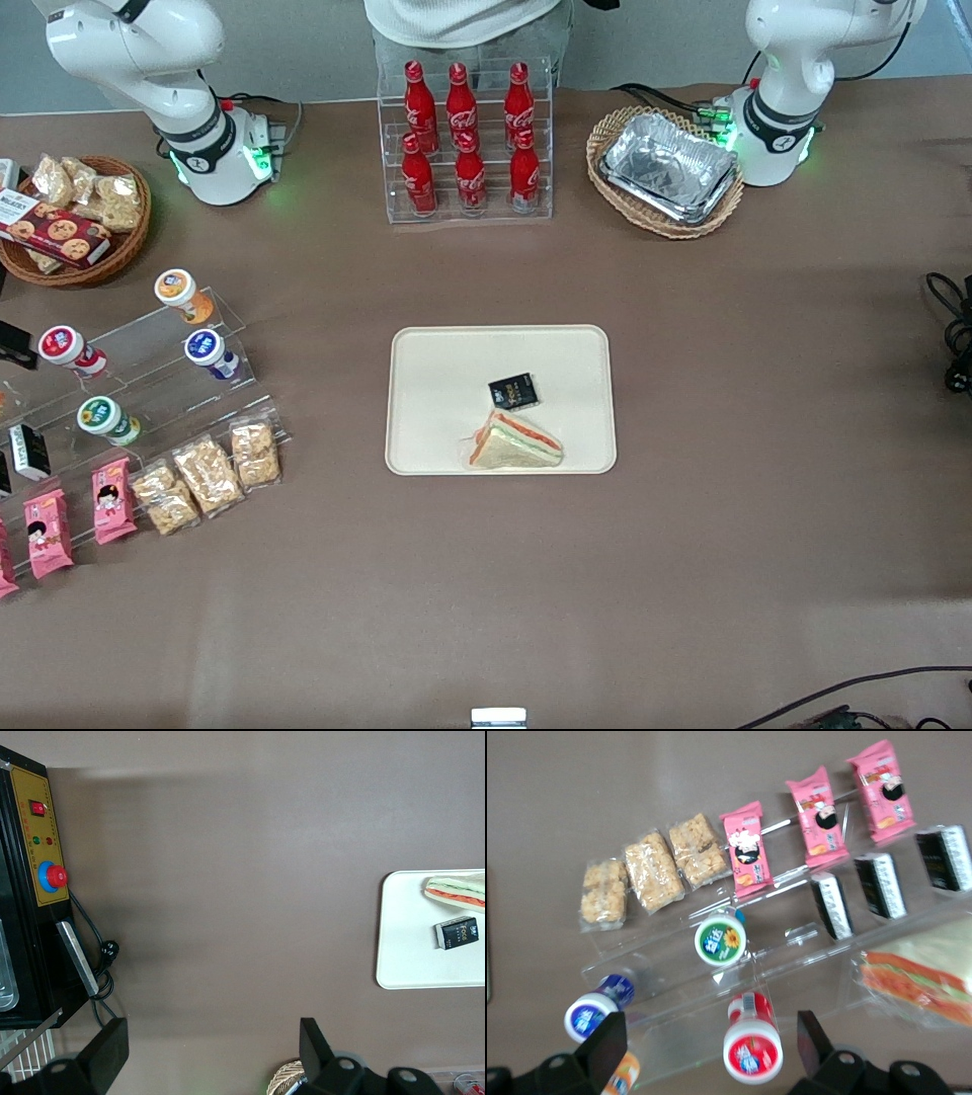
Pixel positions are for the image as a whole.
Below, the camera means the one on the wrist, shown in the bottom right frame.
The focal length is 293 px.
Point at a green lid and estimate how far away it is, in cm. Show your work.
Location: (720, 941)
Edge pixels: (708, 917), (733, 963)
Span in the image = sqrt((733 - 708)^2 + (963 - 917)^2) = 52 px
True span: about 5.7 cm
Depth = focal length * true span / span in the image = 293 * 5.7 / 52 = 32.1 cm
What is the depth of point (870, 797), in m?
0.386
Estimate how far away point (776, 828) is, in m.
0.452
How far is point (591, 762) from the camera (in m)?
0.446
